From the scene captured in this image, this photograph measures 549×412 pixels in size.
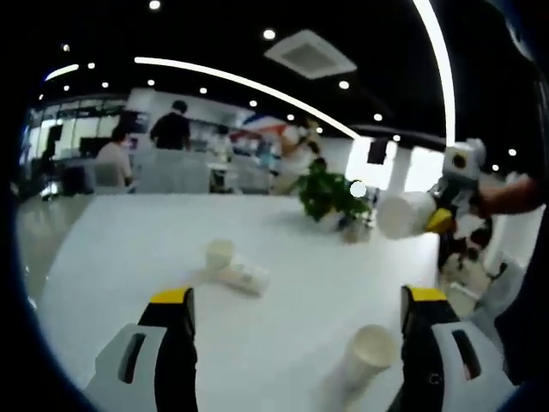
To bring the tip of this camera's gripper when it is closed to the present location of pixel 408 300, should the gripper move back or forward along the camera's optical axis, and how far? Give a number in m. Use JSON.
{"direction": "back", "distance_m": 0.048}

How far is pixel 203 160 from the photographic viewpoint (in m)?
1.017

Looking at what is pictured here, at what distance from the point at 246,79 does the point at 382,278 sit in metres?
3.734

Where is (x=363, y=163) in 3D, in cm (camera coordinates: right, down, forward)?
(218.9, -151.0, 538.6)

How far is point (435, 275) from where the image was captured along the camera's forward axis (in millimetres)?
571

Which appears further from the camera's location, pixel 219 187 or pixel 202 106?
pixel 202 106

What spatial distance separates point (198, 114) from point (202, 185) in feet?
13.674

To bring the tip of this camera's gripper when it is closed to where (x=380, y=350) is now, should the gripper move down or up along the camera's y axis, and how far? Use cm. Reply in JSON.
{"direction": "down", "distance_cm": 13.4}

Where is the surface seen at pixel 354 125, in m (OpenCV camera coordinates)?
(1.720, -2.429, 4.608)

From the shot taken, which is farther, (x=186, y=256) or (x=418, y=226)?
(x=186, y=256)

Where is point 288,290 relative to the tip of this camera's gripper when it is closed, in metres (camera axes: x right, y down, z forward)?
(-0.010, 0.135, 0.276)

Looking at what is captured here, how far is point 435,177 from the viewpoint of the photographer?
12.889 ft

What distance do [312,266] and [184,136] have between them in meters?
2.324

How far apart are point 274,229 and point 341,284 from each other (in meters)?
0.384

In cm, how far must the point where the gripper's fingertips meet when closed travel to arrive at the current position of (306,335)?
23.4

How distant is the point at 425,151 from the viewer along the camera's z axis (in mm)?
4093

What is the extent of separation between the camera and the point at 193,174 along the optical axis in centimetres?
98.5

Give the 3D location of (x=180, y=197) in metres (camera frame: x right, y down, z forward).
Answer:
(-0.624, -0.073, 0.863)

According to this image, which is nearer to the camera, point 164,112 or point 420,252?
point 420,252

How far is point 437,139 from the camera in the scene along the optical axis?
10.953 feet

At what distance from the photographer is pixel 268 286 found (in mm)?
399

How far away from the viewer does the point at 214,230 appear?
0.609 m

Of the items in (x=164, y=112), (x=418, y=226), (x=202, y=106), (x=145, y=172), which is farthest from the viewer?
(x=202, y=106)

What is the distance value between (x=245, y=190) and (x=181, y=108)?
1.630 metres

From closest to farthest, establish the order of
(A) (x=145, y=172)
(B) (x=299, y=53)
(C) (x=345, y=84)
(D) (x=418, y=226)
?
(D) (x=418, y=226) < (A) (x=145, y=172) < (B) (x=299, y=53) < (C) (x=345, y=84)

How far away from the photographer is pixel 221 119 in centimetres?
429.7

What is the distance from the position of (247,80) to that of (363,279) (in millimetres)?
3717
